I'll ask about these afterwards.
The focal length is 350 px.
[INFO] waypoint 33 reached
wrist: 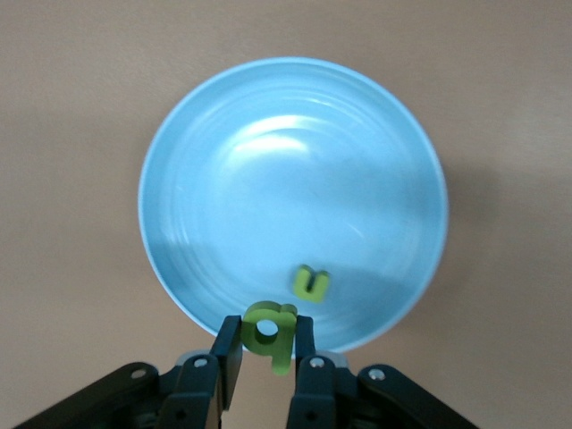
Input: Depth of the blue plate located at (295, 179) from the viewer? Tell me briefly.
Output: Somewhere near 9.4 inches.
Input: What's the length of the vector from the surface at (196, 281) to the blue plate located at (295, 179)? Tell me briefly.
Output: Straight line: 4.1 inches.
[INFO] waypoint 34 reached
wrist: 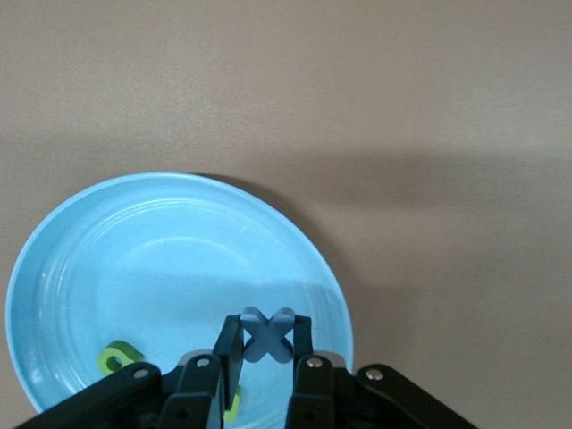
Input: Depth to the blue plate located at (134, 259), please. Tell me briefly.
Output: About 8.2 inches.
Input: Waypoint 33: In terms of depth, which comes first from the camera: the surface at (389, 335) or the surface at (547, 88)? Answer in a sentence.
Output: It's the surface at (547, 88).
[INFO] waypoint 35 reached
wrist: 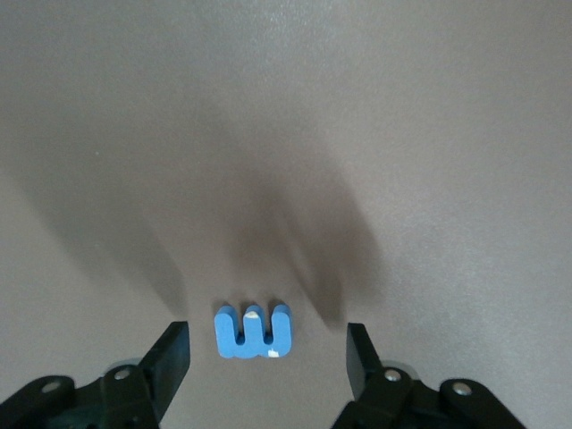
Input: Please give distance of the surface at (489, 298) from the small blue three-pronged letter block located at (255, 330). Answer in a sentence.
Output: The distance is about 4.3 inches.
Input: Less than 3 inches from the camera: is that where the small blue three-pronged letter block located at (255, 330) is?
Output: no
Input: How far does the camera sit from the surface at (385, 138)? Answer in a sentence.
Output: It's about 5.8 inches away.
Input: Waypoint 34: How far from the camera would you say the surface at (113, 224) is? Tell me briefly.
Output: Depth: 7.9 inches.
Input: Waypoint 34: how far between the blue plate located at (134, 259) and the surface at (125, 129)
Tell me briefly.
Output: Around 3.0 inches.
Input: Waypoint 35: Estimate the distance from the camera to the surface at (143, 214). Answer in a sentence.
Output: It's roughly 6.5 inches from the lens.
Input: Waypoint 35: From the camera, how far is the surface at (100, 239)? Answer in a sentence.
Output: That's 6.7 inches.
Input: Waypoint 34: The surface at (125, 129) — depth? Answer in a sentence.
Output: I'd say 7.8 inches.
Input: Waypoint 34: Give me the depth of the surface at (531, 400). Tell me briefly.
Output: 8.6 inches, roughly.
